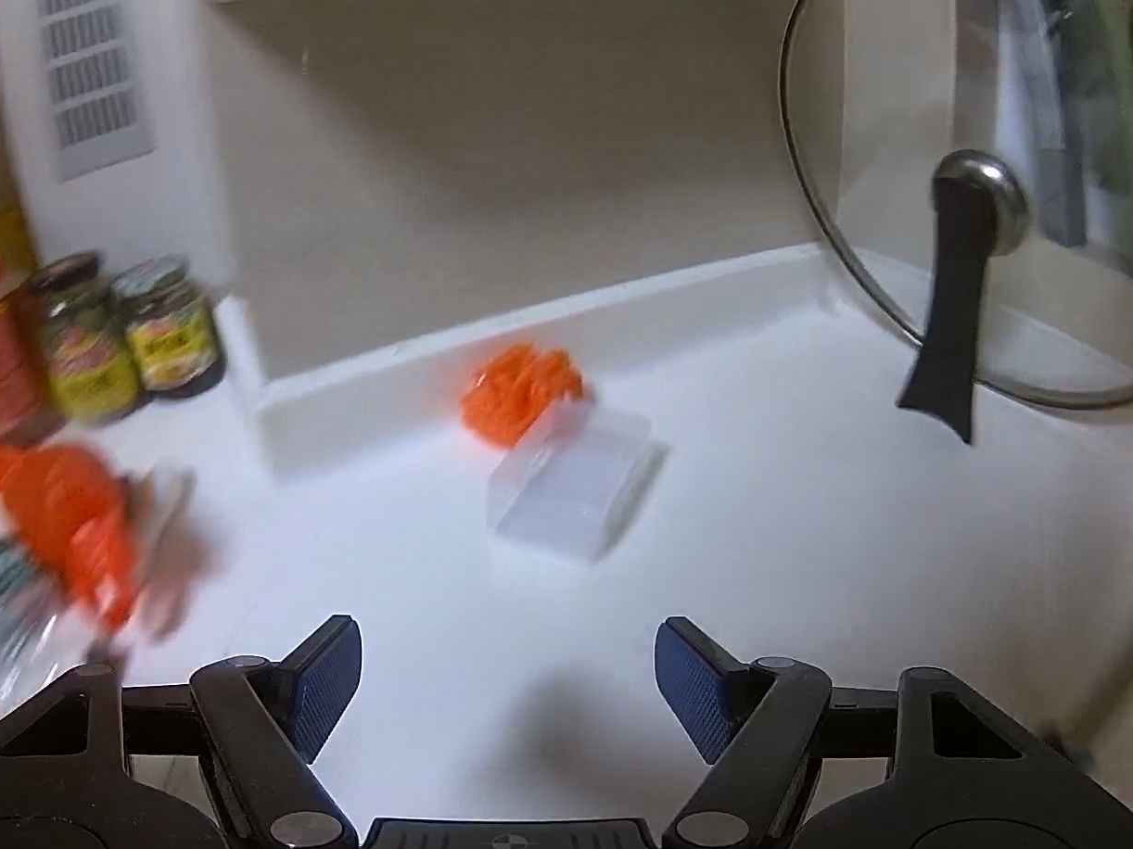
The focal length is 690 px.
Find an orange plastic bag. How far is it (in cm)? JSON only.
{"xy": [522, 380], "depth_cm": 37.3}
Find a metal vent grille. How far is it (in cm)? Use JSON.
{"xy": [100, 129], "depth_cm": 41.6}
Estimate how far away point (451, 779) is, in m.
0.222
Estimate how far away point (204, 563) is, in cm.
32.5
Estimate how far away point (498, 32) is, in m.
0.313
